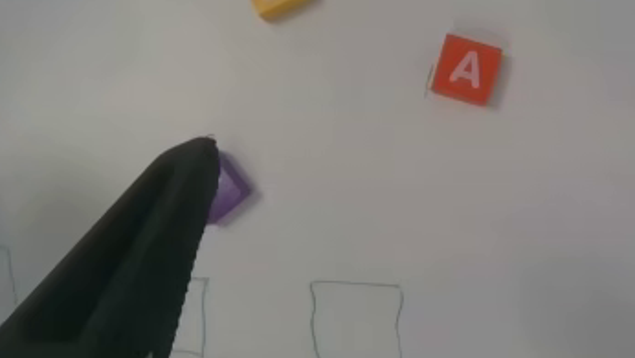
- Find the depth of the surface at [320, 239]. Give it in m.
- 0.330 m.
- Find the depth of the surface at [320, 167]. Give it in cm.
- 33.0 cm.
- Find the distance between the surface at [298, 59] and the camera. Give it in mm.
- 333 mm.
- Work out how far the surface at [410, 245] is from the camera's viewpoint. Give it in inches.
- 12.6 in.
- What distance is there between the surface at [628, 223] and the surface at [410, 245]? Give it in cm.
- 11.7 cm.
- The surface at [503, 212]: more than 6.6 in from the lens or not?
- Yes.
